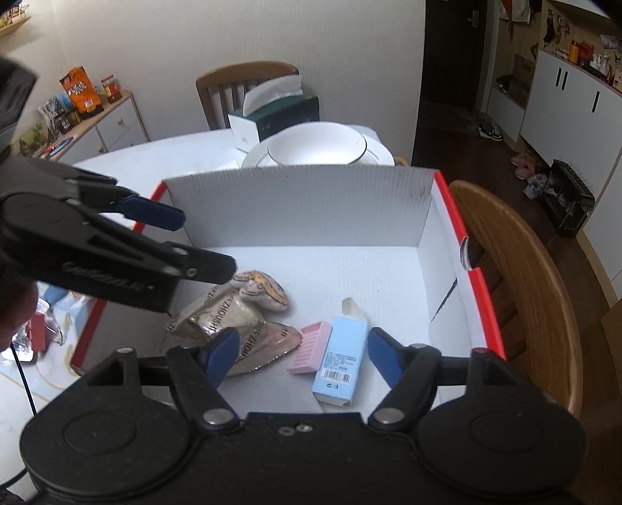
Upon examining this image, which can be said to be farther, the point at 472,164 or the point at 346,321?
the point at 472,164

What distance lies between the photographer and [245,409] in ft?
0.742

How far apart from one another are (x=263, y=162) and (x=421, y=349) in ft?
1.171

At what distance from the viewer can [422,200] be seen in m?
0.267

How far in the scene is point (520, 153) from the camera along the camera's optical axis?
1799 mm

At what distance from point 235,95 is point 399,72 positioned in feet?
2.258

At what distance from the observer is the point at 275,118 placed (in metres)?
0.433

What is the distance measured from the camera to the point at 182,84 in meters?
1.001

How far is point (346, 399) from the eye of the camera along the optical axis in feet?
0.650

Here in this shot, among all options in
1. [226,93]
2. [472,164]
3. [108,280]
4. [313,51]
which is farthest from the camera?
[472,164]

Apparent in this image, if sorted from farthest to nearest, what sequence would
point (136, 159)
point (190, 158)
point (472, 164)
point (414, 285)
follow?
point (472, 164) > point (136, 159) > point (190, 158) > point (414, 285)

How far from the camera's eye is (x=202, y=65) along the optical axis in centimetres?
94.1

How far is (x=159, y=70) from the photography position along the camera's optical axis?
3.051 feet

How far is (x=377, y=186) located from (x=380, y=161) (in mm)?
122

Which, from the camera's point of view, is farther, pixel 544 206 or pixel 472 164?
pixel 472 164

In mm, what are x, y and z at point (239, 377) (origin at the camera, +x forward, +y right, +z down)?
(245, -60, 102)

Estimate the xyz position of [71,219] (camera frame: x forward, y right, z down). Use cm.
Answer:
(9.4, -10.1, -2.0)

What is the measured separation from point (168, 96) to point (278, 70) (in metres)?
0.541

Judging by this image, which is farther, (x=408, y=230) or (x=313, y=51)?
(x=313, y=51)

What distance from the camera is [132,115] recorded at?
1.045 metres

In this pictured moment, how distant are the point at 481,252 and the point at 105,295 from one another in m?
0.444

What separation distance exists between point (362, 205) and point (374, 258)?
0.213 feet

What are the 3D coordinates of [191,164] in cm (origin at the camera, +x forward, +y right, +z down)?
(48.7, -21.3, -18.7)
